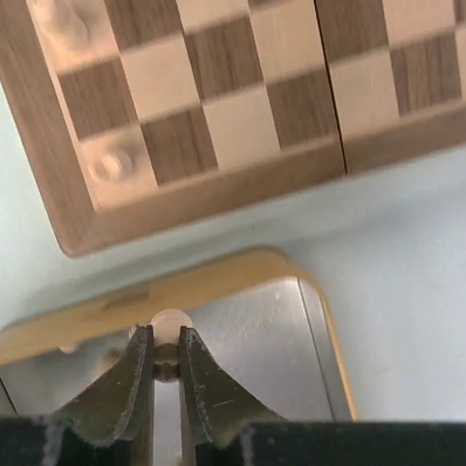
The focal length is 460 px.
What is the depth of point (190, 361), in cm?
10.8
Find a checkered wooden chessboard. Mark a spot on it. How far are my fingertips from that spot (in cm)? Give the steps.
Where the fingertips would meet: pixel (167, 335), depth ≈ 14.9 cm
Checkered wooden chessboard: pixel (208, 88), depth ≈ 20.7 cm
Ahead = object depth − fingertip depth = 20.7 − 14.9 = 5.8 cm
Right of the fingertips ≈ 1.8 cm
Down from the fingertips ≈ -10.5 cm
Distance = √(ahead² + right² + down²) = √(5.8² + 1.8² + (-10.5)²) = 12.1 cm
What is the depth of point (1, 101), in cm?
23.2
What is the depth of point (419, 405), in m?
0.279
